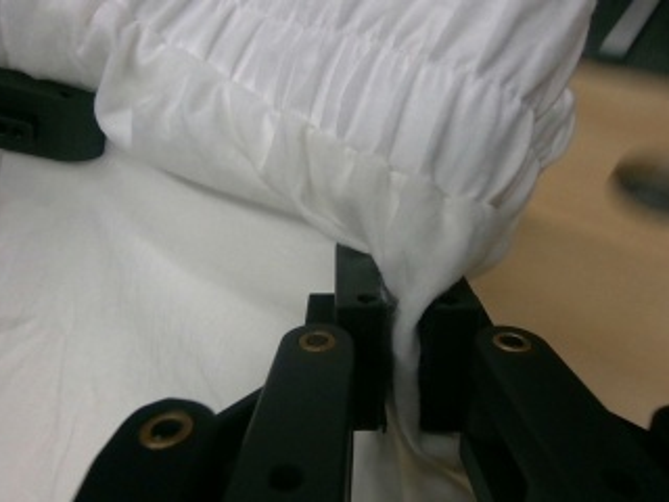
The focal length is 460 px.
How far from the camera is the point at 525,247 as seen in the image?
0.743 ft

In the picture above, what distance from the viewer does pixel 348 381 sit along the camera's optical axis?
0.063 metres

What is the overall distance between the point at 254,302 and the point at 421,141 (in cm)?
8.1

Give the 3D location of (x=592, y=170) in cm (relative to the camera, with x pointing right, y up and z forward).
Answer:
(14.4, 4.5, 24.9)

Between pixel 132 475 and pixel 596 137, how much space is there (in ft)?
0.956

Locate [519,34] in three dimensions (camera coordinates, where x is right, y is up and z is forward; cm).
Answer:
(3.3, 3.9, 8.0)

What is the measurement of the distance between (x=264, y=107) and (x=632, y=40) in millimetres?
1559

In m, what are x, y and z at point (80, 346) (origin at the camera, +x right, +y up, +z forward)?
(-0.091, -0.034, 0.163)

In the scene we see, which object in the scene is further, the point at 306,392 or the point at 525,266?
the point at 525,266

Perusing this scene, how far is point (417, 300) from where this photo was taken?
0.278 feet

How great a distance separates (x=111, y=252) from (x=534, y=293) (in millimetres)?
182

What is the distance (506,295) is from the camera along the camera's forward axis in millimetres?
212

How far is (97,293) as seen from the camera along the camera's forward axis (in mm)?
167

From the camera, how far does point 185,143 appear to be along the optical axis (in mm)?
129

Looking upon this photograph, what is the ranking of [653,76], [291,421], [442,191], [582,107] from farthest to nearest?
[653,76] > [582,107] > [442,191] > [291,421]

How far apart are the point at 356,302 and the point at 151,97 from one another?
97mm

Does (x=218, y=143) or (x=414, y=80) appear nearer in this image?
(x=414, y=80)

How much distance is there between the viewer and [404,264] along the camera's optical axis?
0.088 meters

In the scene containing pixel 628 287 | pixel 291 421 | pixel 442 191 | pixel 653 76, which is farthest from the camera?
pixel 653 76

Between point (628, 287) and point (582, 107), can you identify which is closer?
point (628, 287)

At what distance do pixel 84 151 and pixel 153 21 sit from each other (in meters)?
0.065

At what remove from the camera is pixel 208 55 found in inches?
4.92

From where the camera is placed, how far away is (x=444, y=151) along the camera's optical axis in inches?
3.28
